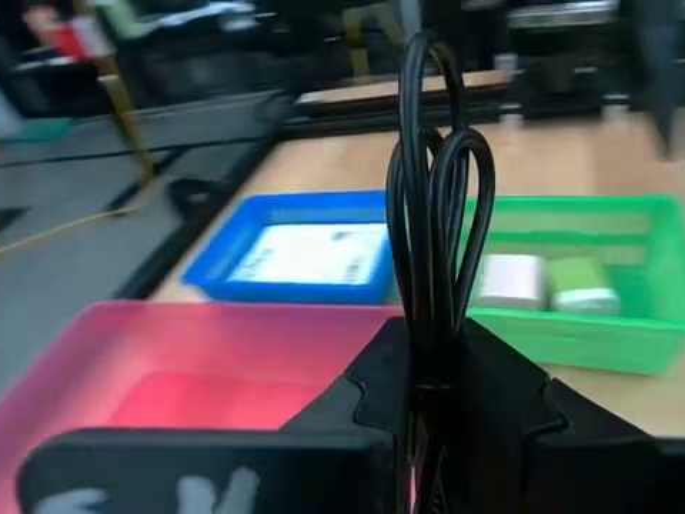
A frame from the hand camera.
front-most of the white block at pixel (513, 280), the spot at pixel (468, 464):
The spot at pixel (468, 464).
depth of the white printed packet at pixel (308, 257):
371 mm.
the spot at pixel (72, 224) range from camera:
2759 mm.
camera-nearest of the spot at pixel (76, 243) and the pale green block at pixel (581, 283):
The pale green block at pixel (581, 283).
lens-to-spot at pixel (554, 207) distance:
309 mm.
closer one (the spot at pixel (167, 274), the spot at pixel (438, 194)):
The spot at pixel (438, 194).
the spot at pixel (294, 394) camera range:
308 mm.
